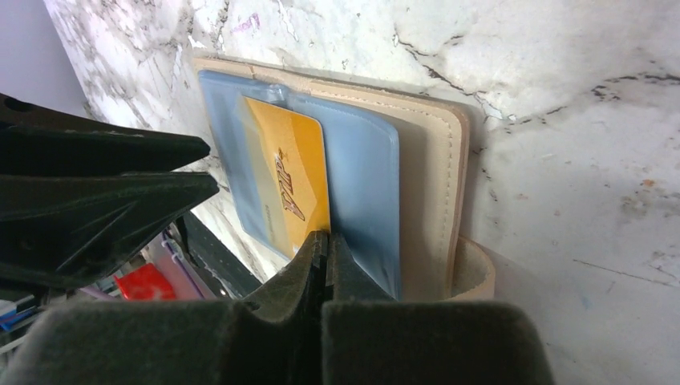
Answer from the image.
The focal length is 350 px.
I'd like the distance from the camera to the spot at (68, 140).
Options: 0.157 meters | 0.080 meters | 0.307 meters | 0.601 meters
0.157 meters
As seen in the photo, which lies farther from the camera: the spot at (646, 261) or the spot at (335, 242)?
Options: the spot at (335, 242) | the spot at (646, 261)
the spot at (335, 242)
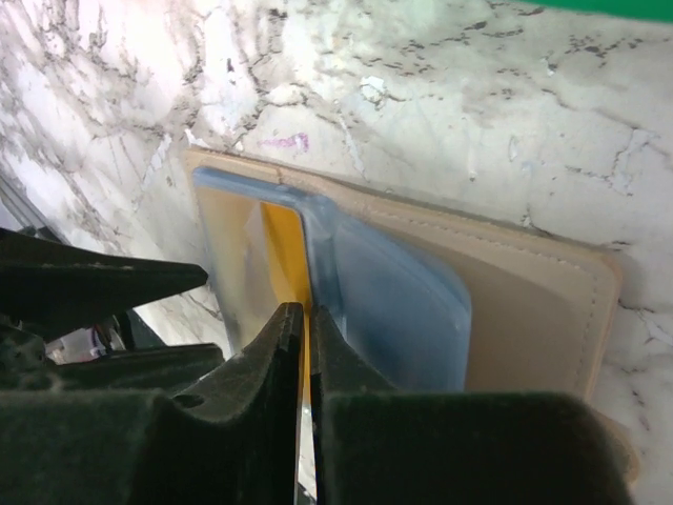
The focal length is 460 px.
I'd like the distance from the camera to the spot at (627, 425).
Options: 0.149 meters | 0.101 meters
0.101 meters
As seen in the photo, which lies farther from the camera: the spot at (653, 226) or the spot at (330, 117)?
Options: the spot at (330, 117) | the spot at (653, 226)
the spot at (330, 117)
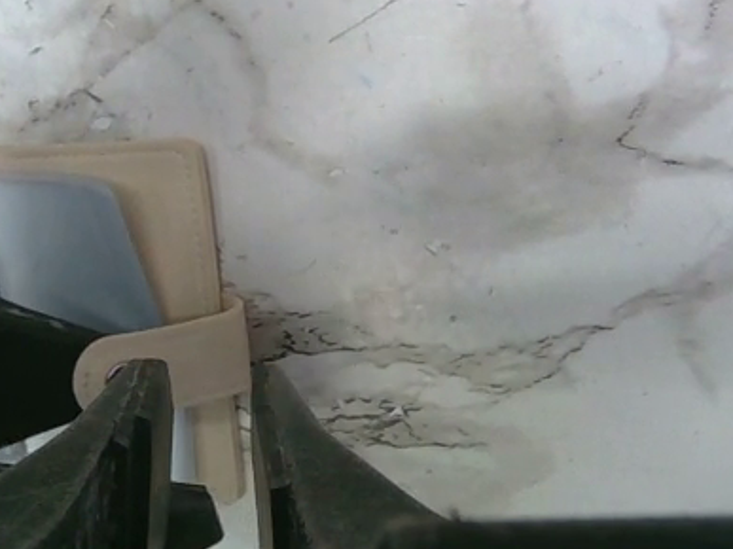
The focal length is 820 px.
I'd like the distance from the camera to the spot at (336, 513).
Options: 0.080 meters | 0.171 meters
0.080 meters
As seen in the photo, which lies farther from the camera: the spot at (694, 235) or the spot at (8, 487)?
Options: the spot at (8, 487) | the spot at (694, 235)
the spot at (694, 235)
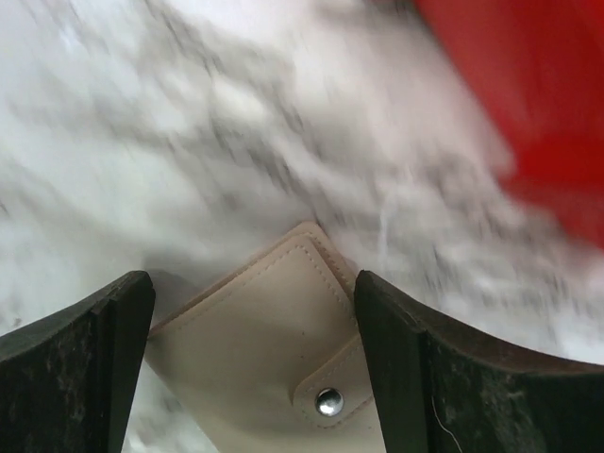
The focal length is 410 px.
I'd like the distance from the camera to the spot at (601, 172).
Options: 0.106 meters | 0.052 meters | 0.036 meters | 0.074 meters
0.106 meters
As seen in the photo, which lies farther from the camera: the spot at (79, 41) or the spot at (556, 310)?
Options: the spot at (79, 41) | the spot at (556, 310)
the spot at (556, 310)
